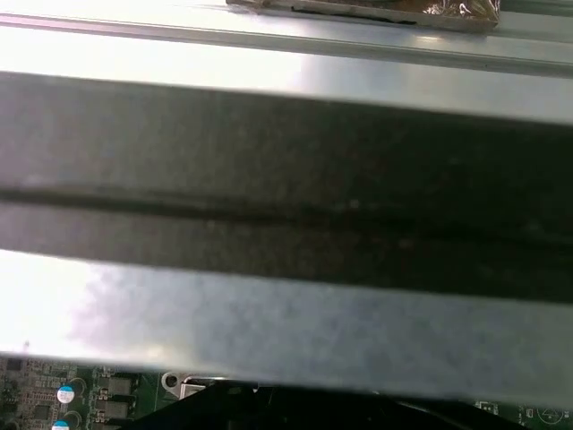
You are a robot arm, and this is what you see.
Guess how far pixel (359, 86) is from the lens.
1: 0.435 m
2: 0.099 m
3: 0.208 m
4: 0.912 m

3: 0.208 m

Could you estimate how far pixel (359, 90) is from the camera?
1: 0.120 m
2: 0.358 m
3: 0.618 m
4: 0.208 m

4: 0.208 m

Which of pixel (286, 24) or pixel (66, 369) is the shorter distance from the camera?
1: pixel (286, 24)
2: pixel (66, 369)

2: pixel (66, 369)

